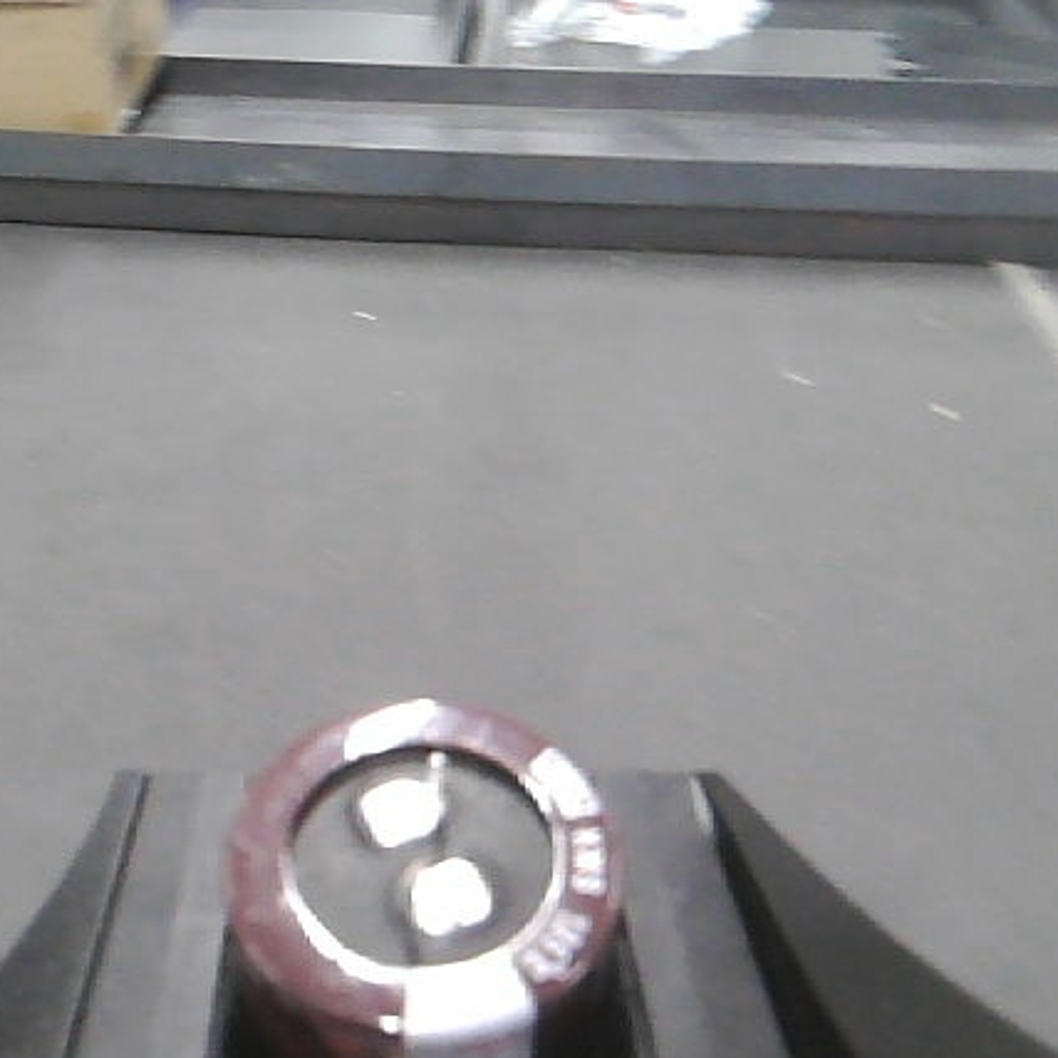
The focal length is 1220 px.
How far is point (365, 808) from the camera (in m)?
0.10
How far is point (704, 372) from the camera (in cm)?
83.3
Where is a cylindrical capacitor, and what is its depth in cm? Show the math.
Position in the image: (427, 868)
Endpoints: (234, 931), (613, 931)
Apparent size = 613 - 234 = 379 px
True size ≈ 2.7 cm
Distance = focal length · true size / apparent size = 1220 · 2.7 / 379 = 8.7 cm
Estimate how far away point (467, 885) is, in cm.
9.2
